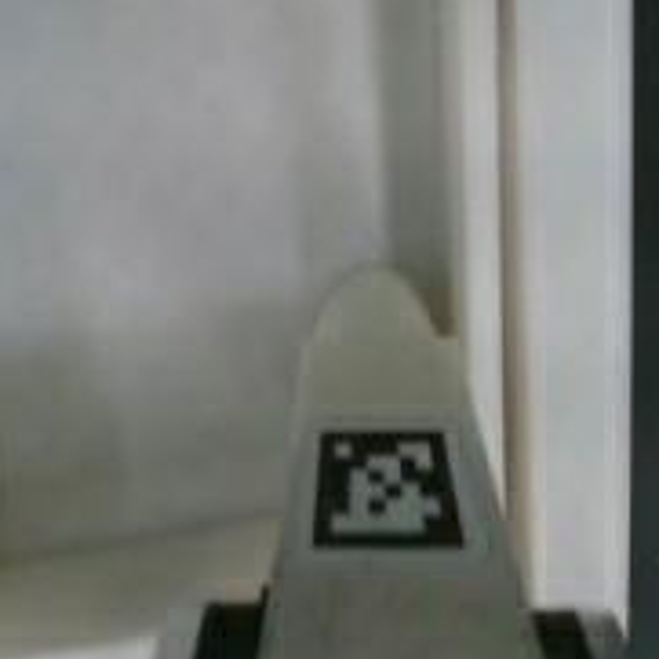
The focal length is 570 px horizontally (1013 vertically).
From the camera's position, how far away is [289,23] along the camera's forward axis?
12.6 centimetres

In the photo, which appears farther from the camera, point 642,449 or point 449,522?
point 642,449

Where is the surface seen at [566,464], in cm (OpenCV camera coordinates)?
(4.8, 1.5, 11.5)

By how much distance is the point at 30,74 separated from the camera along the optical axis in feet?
0.427

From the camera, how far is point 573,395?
11.2 cm

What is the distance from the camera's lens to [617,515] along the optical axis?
11.7 centimetres

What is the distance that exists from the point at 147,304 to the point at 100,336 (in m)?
0.013

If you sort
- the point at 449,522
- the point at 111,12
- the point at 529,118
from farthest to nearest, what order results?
the point at 111,12 → the point at 529,118 → the point at 449,522

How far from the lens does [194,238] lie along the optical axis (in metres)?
0.136

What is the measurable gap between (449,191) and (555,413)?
0.114 feet

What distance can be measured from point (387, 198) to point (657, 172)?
6.2 cm

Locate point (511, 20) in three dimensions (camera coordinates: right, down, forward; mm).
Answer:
(32, -30, 99)

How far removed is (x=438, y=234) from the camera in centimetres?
13.4

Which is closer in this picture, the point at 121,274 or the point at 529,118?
the point at 529,118

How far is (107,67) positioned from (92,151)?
0.011m

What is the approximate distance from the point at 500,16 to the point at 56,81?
0.095 metres

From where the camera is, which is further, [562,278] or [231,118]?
[231,118]

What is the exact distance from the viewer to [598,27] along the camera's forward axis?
0.099 m

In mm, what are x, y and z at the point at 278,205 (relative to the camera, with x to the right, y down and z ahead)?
(-12, -16, 134)

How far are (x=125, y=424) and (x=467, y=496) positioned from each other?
0.324 ft

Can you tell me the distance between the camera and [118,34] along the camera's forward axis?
128mm

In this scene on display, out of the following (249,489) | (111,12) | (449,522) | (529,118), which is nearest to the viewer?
(449,522)

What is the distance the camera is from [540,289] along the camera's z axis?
108 millimetres
